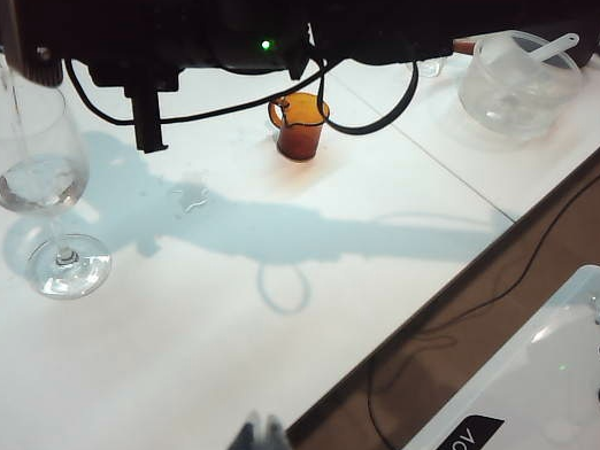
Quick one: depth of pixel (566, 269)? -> 155.4 cm
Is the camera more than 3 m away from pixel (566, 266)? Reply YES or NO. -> NO
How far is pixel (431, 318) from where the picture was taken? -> 138.0 cm
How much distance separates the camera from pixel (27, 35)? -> 27.6 cm
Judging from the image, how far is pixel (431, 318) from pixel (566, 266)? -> 49.8 cm
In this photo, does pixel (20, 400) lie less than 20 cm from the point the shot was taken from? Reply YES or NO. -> NO
